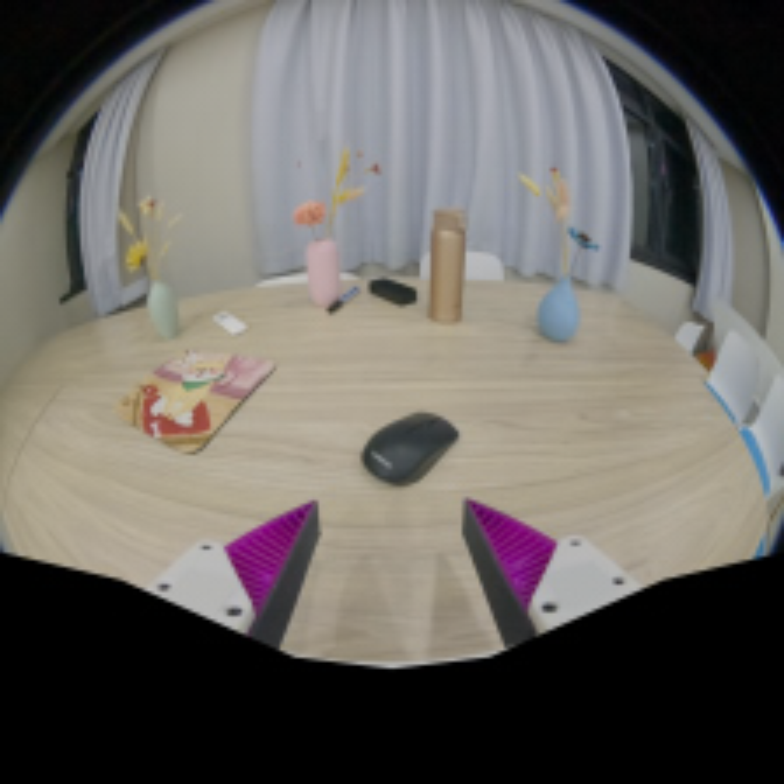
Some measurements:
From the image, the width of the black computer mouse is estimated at 2.1 inches.
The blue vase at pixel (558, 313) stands 4.5 inches high.
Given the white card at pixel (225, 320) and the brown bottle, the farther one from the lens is the white card.
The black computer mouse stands 1.3 inches high.
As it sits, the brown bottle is 7.9 inches tall.
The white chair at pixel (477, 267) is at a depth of 45.1 inches.
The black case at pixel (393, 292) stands 1.3 inches high.
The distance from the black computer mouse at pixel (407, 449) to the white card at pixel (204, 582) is 8.7 inches.
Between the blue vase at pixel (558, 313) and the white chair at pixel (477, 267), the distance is 29.8 inches.
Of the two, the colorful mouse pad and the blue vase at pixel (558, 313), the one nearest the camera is the colorful mouse pad.
